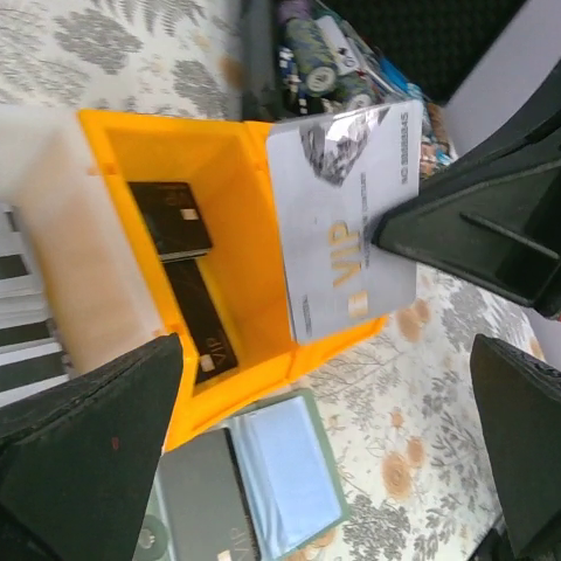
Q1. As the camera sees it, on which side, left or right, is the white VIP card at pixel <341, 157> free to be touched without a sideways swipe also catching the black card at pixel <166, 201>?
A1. Right.

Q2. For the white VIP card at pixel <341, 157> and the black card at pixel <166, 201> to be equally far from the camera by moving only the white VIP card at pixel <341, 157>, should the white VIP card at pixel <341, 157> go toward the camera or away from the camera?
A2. Away from the camera.

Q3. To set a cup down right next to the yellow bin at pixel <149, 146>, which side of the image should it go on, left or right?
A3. Left.

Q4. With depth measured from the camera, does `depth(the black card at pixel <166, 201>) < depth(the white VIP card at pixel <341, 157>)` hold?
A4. No.

